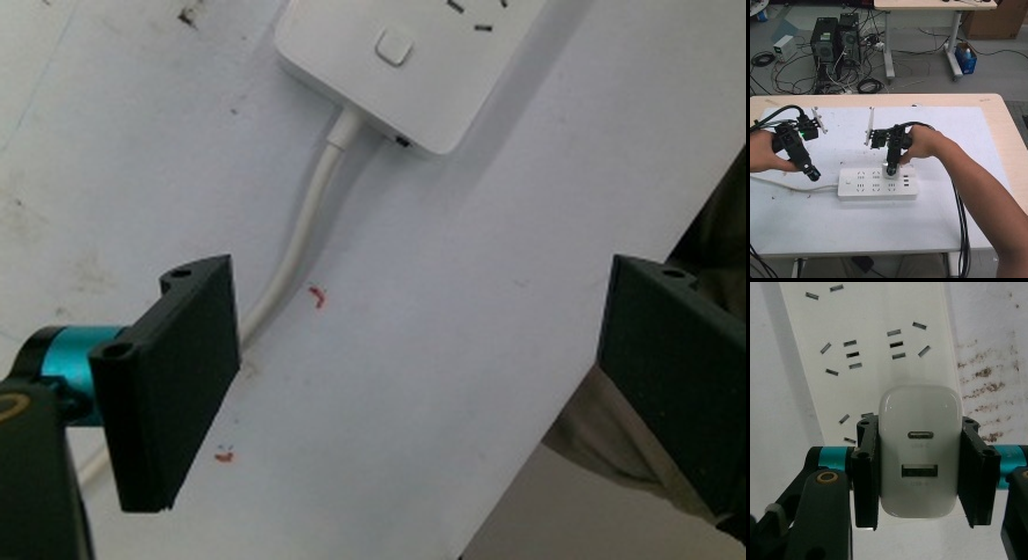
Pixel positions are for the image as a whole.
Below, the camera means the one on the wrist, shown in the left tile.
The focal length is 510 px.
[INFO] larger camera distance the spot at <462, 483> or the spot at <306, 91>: the spot at <462, 483>
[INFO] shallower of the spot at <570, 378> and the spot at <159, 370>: the spot at <159, 370>
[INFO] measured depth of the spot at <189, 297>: 87 mm
